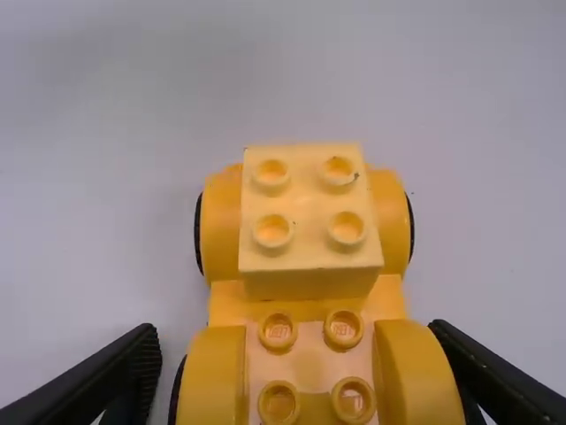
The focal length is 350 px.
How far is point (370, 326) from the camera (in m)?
0.085
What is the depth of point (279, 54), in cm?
18.2
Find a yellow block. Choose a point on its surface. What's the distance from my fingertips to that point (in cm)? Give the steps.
Where the fingertips would meet: pixel (292, 341), depth ≈ 9.5 cm
Yellow block: pixel (309, 235), depth ≈ 7.9 cm
Forward = object depth - fingertip depth = 7.9 - 9.5 = -1.6 cm
Right of the fingertips ≈ 0.4 cm
Down from the fingertips ≈ -3.0 cm
Straight-line distance = sqrt(forward^2 + right^2 + down^2) = sqrt((-1.6)^2 + 0.4^2 + (-3.0)^2) = 3.4 cm
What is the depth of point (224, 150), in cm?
14.4
